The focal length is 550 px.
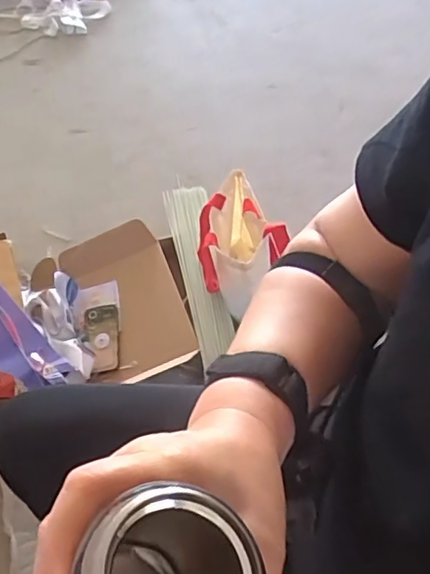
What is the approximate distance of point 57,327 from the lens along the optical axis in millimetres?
1167

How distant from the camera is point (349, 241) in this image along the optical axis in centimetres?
40.5

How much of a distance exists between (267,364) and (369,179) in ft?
0.427

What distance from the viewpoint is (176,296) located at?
1253mm

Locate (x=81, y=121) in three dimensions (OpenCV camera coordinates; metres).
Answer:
(-0.402, -0.499, 1.605)

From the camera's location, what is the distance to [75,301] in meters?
1.217

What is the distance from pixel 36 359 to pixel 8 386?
3.11 inches

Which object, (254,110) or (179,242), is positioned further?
(254,110)

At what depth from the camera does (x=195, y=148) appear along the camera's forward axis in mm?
1665

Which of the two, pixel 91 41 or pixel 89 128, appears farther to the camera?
pixel 91 41

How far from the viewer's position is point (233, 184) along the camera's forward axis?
1123 millimetres

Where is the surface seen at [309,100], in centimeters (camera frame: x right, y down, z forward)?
(30.6, -62.7, 189.7)

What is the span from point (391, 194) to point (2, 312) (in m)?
0.919

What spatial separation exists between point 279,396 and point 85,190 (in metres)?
1.295

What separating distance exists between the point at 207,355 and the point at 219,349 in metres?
0.030

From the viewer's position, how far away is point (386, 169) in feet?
1.106

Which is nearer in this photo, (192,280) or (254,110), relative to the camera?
(192,280)

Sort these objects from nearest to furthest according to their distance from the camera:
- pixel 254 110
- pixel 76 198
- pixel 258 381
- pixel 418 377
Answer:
pixel 418 377
pixel 258 381
pixel 76 198
pixel 254 110

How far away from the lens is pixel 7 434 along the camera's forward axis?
23.20 inches

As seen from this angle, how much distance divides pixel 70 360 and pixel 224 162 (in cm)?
87.7

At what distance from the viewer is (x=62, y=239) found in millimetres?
1367

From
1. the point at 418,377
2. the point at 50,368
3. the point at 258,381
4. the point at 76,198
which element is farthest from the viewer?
the point at 76,198

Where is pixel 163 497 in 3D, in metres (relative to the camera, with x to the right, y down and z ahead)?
(-0.018, 0.070, 0.184)
